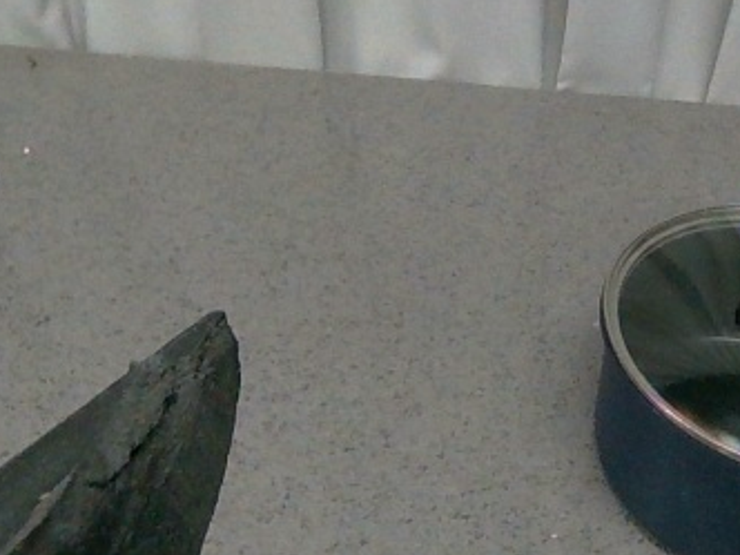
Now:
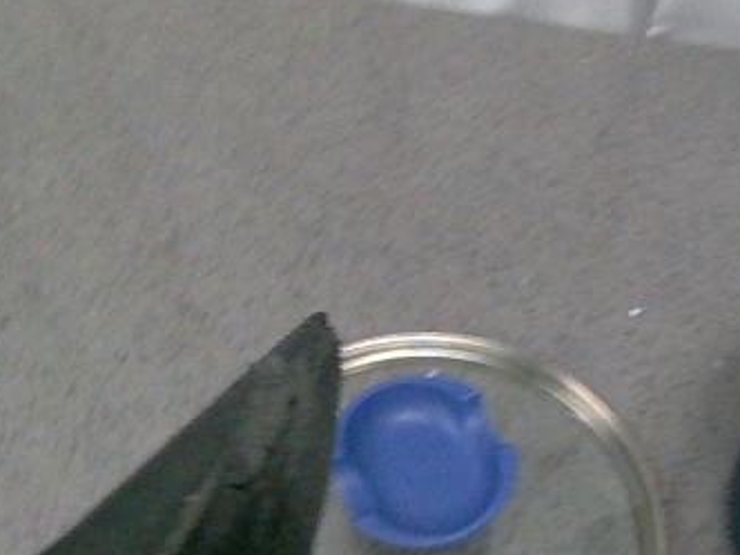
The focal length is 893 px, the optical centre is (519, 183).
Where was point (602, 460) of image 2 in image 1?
[502, 390]
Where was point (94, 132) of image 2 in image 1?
[108, 183]
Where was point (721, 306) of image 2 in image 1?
[601, 284]
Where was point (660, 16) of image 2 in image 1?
[564, 73]
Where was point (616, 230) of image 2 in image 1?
[522, 235]
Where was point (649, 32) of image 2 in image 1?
[557, 86]
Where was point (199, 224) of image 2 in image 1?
[194, 244]
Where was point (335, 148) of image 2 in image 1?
[300, 185]
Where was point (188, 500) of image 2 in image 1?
on the gripper
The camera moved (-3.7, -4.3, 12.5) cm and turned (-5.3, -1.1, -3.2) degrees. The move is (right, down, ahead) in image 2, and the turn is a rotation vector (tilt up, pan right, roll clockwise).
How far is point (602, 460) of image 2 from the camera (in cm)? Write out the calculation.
Match in image 1: (502, 390)
Lens distortion: small
Without the rotation = (502, 390) rotated by (5.3, 1.1, 3.2) degrees = (510, 304)
Parallax in y = 304 - 460 = -156 px
Pixels from centre = 304 - 183 = 121 px
Depth = (focal length · move down - pixels from centre · move ahead) / parallax = (893 · (-4.3) - 121 · 12.5) / (-156) = (-3839.9 - 1512.5) / (-156) = -5352.4 / (-156) = 34.3 cm
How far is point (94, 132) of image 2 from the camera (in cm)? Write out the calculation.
Match in image 1: (108, 183)
Lens distortion: small
Without the rotation = (108, 183) rotated by (5.3, 1.1, 3.2) degrees = (129, 78)
Parallax in y = 78 - 132 = -54 px
Pixels from centre = 78 - 183 = -105 px
Depth = (focal length · move down - pixels from centre · move ahead) / parallax = (893 · (-4.3) - (-105) · 12.5) / (-54) = (-3839.9 - (-1312.5)) / (-54) = -2527.4 / (-54) = 46.8 cm
